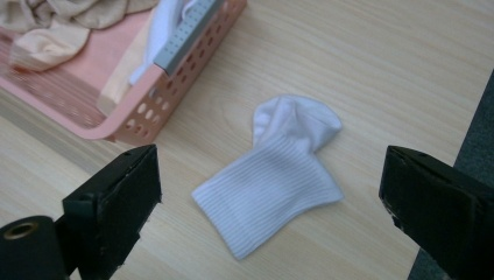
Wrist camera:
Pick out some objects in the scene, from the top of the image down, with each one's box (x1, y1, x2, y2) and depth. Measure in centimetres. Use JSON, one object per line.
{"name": "pink plastic basket", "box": [0, 0, 247, 146], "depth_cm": 25.6}
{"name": "white sock", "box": [129, 0, 184, 85], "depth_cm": 21.0}
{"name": "beige sock", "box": [9, 16, 90, 71], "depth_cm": 26.0}
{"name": "beige sock", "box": [97, 16, 151, 116], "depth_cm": 25.0}
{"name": "white sock", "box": [192, 94, 343, 259], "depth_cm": 21.8}

